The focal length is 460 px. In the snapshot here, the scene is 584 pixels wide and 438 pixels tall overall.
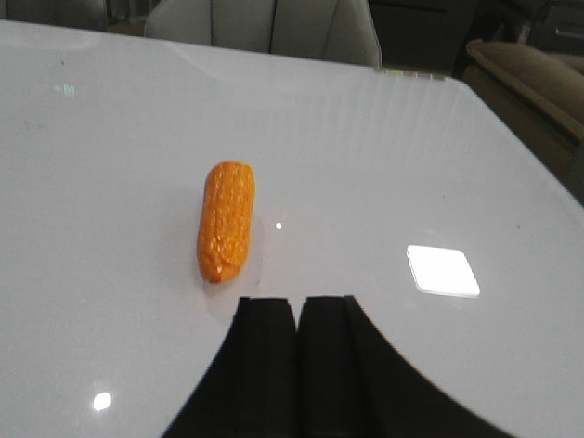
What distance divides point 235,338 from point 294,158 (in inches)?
17.58

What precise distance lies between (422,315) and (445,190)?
0.208m

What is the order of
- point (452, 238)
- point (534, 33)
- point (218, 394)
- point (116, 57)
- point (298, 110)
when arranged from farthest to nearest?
point (534, 33) > point (116, 57) > point (298, 110) > point (452, 238) > point (218, 394)

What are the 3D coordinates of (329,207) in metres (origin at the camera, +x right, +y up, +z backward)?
(0.037, 0.012, -0.452)

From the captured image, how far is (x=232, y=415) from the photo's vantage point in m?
0.075

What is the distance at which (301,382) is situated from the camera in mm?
86

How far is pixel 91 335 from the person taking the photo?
29.4 centimetres

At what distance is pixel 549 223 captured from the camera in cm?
48.4

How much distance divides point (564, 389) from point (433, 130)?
42.5 cm

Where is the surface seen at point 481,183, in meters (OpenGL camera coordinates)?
(0.222, 0.042, -0.539)

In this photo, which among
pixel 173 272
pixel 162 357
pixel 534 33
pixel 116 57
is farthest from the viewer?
pixel 534 33

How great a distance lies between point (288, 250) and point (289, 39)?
2.369 ft

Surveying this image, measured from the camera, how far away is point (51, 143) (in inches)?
19.14

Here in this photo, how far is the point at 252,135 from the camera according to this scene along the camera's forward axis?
566mm

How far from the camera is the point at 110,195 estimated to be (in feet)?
1.386

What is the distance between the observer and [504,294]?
38.0 centimetres

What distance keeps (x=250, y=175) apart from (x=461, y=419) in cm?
34.7

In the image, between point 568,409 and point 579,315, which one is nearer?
point 568,409

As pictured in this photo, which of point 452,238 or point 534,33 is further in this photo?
point 534,33

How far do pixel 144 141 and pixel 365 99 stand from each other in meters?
0.373

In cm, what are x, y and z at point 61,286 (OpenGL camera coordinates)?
(-16.2, -4.7, -32.4)

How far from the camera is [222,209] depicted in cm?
35.5
